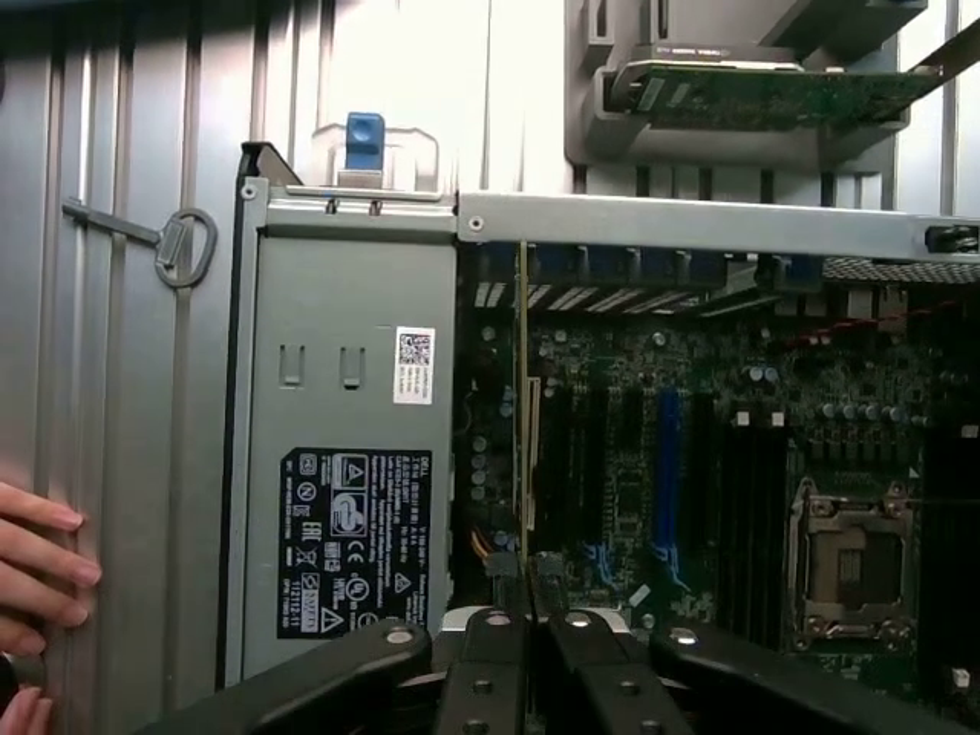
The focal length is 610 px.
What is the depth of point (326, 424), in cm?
20.1
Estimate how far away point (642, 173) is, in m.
0.374
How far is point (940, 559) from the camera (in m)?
0.358
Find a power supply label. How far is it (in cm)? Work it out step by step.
Position in the image: (352, 504)
Opposite edges: (279, 542), (427, 546)
Span in the image = √((427 − 279)² + (546 − 542)²) = 148 px
Actual span ≈ 4.9 cm
Depth = focal length × actual span ÷ span in the image = 610 × 4.9 ÷ 148 = 20.2 cm
